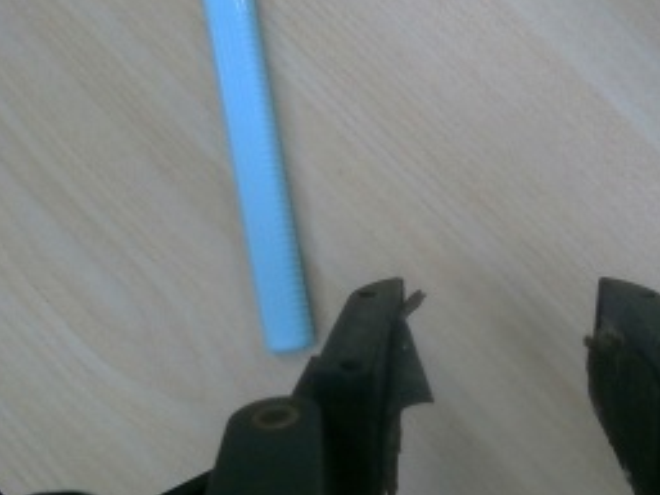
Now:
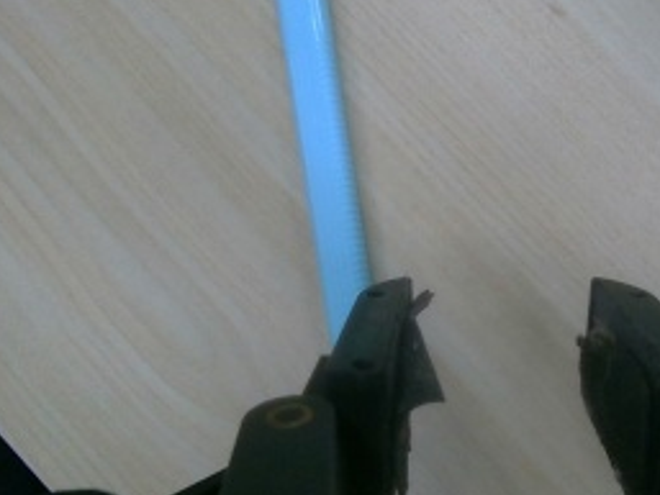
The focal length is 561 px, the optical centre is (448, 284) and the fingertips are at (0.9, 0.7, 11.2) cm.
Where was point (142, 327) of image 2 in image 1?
[74, 301]
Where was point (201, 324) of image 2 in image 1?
[133, 296]
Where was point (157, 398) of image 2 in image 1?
[91, 374]
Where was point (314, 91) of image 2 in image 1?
[236, 59]
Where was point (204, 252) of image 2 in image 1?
[134, 224]
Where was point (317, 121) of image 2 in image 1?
[239, 89]
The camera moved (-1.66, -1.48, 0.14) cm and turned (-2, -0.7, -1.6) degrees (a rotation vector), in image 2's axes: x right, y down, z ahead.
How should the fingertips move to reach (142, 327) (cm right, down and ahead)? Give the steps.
Same point in image 1: (74, 301)
Lens distortion: small
With the camera's turn undone = (74, 301) rotated by (2, 0.7, 1.6) degrees = (84, 271)
Disparity in x = 84 - 142 = -58 px
Pixels from centre = 84 - 448 = -364 px
Depth = (focal length * move right - pixels from centre * move ahead) / disparity = (561 * (-1.66) - (-364) * 0.14) / (-58) = (-931.26 - (-50.96)) / (-58) = -880.3 / (-58) = 15.2 cm
Right of the camera = (x - centre x) * depth / focal length = (142 - 448) * 15.2 / 561 = -8.3 cm
Down from the camera = (y - centre y) * depth / focal length = (327 - 284) * 15.2 / 561 = 1.2 cm
Offset = (right, down, depth) - fingertips = (-8.3, 1.2, 15.2) - (0.9, 0.7, 11.2) = (-9.2, 0.5, 4.0) cm
Between the fingers? no
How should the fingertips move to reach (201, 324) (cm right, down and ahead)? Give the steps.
Same point in image 1: (133, 296)
Lens distortion: small
With the camera's turn undone = (133, 296) rotated by (2, 0.7, 1.6) degrees = (142, 268)
Disparity in x = 142 - 201 = -59 px
Pixels from centre = 142 - 448 = -306 px
Depth = (focal length * move right - pixels from centre * move ahead) / disparity = (561 * (-1.66) - (-306) * 0.14) / (-59) = (-931.26 - (-42.84)) / (-59) = -888.42 / (-59) = 15.1 cm
Right of the camera = (x - centre x) * depth / focal length = (201 - 448) * 15.1 / 561 = -6.6 cm
Down from the camera = (y - centre y) * depth / focal length = (324 - 284) * 15.1 / 561 = 1.1 cm
Offset = (right, down, depth) - fingertips = (-6.6, 1.1, 15.1) - (0.9, 0.7, 11.2) = (-7.5, 0.4, 3.9) cm
Between the fingers? no
